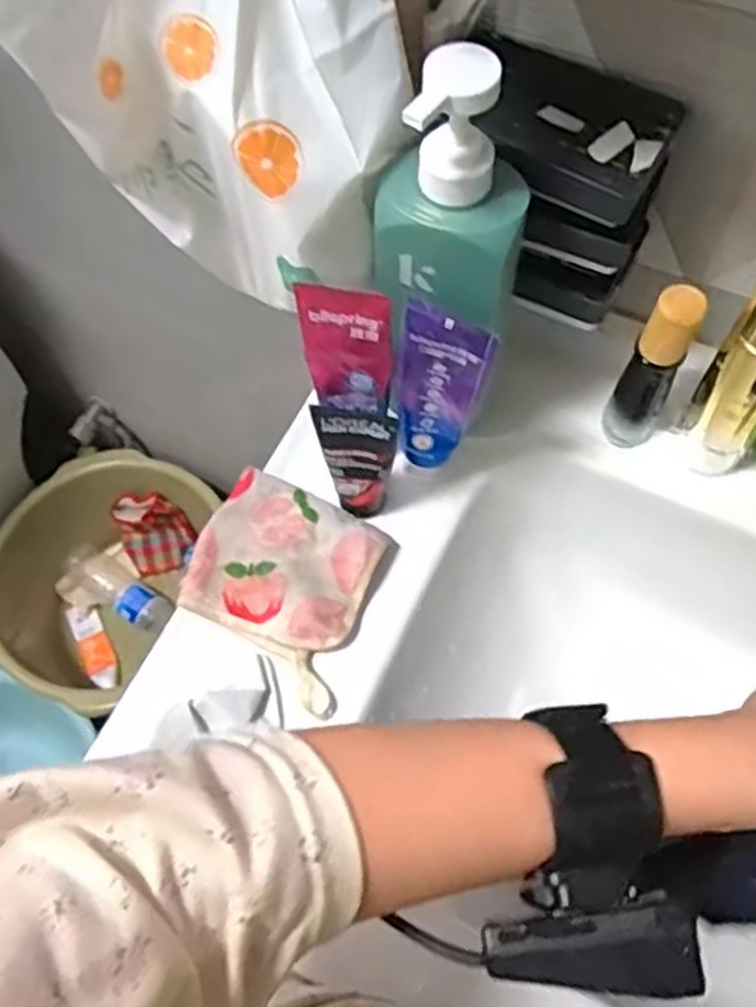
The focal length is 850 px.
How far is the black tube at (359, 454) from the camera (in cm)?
53.5
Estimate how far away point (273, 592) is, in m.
0.535
